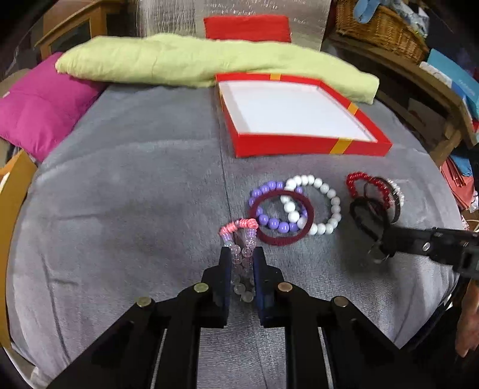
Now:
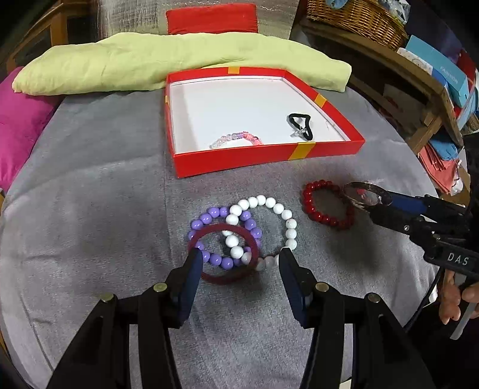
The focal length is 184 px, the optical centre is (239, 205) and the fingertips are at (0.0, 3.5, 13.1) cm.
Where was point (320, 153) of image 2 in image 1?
[356, 151]
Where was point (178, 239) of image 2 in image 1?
[238, 204]
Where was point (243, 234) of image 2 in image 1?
[302, 199]
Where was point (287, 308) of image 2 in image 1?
[333, 275]
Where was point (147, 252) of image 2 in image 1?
[205, 214]
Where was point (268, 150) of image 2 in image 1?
[313, 141]
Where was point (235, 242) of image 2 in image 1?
[292, 207]
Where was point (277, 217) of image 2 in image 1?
[323, 196]
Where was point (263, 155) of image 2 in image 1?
[309, 146]
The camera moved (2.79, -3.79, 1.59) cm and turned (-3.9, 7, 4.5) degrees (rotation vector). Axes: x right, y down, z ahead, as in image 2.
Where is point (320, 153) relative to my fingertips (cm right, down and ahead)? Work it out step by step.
Match in image 1: (356, 151)
Lens distortion: too large to triangulate
Depth by eye ≈ 21.0 cm
Right of the camera ≈ 10.3 cm
Down from the camera ≈ -6.6 cm
Offset = (right, down, depth) − fingertips = (10.3, -6.6, 21.0) − (0.0, 3.5, 13.1) = (10.3, -10.1, 7.9) cm
Is that point where the fingertips would close? no
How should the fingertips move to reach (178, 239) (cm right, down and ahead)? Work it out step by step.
Match in image 1: (238, 204)
Lens distortion: small
With the camera's turn undone = (238, 204) rotated by (3.9, -7, -4.5) degrees = (215, 192)
Parallax in y = 192 − 239 = -47 px
Pixels from centre = 192 − 205 = -13 px
Depth = (focal length × move down − pixels from centre × move ahead) ÷ parallax = (184 × (-3.79) − (-13) × 1.59) ÷ (-47) = (-697.36 − (-20.67)) ÷ (-47) = -676.69 ÷ (-47) = 14.4 cm
Right of the camera ≈ -5.0 cm
Down from the camera ≈ 2.8 cm
Offset = (right, down, depth) − fingertips = (-5.0, 2.8, 14.4) − (0.0, 3.5, 13.1) = (-5.0, -0.7, 1.3) cm
Is that point where the fingertips would close? no
